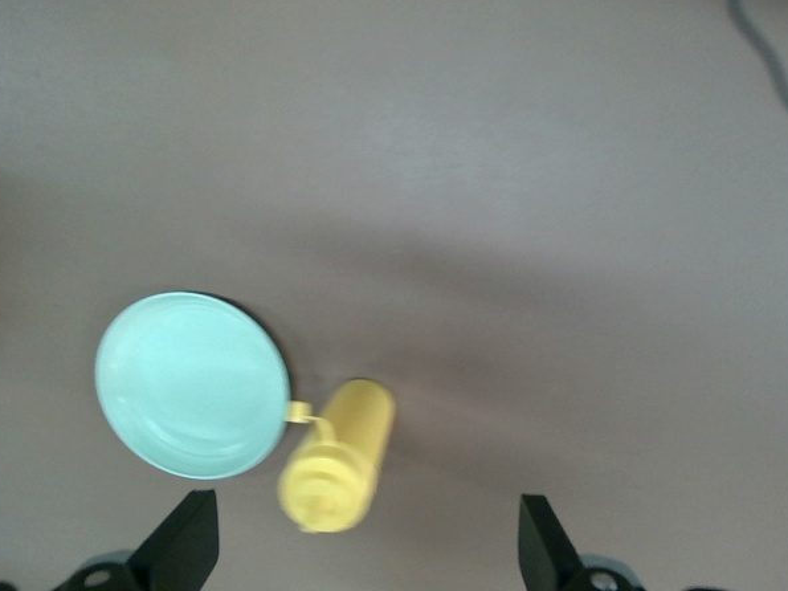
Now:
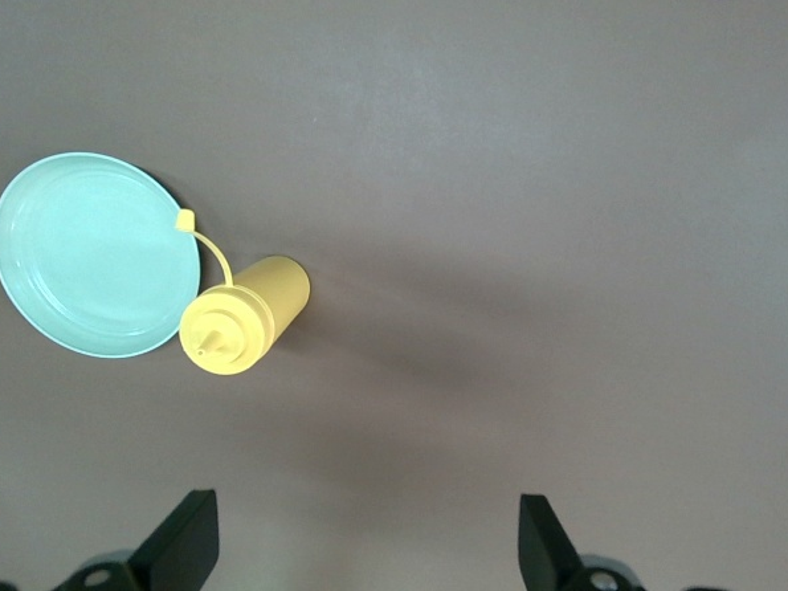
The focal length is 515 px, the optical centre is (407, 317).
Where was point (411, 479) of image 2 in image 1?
[499, 588]
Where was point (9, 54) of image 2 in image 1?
[113, 205]
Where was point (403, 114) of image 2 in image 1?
[482, 237]
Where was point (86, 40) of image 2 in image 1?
[179, 187]
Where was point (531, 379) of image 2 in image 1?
[623, 489]
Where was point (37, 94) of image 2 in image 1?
[136, 238]
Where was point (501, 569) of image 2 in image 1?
out of view
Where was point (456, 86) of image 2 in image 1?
[535, 208]
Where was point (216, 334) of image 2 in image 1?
[320, 498]
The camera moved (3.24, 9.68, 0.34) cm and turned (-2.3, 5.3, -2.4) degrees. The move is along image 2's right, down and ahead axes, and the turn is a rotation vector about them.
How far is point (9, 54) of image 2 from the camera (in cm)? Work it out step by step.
In image 1: (113, 205)
Lens distortion: small
Without the rotation = (113, 205) rotated by (2.3, -5.3, 2.4) degrees = (48, 161)
Shift in y = 161 - 54 = 107 px
Pixels from centre = 161 - 317 = -156 px
Depth = (focal length * move down - pixels from centre * move ahead) / shift = (515 * 9.68 - (-156) * 0.34) / 107 = (4985.2 - (-53.04)) / 107 = 5038.24 / 107 = 47.1 cm
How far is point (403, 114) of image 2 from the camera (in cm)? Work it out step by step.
In image 1: (482, 237)
Lens distortion: small
Without the rotation = (482, 237) rotated by (2.3, -5.3, 2.4) degrees = (438, 219)
Shift in y = 219 - 114 = 105 px
Pixels from centre = 219 - 317 = -98 px
Depth = (focal length * move down - pixels from centre * move ahead) / shift = (515 * 9.68 - (-98) * 0.34) / 105 = (4985.2 - (-33.32)) / 105 = 5018.52 / 105 = 47.8 cm
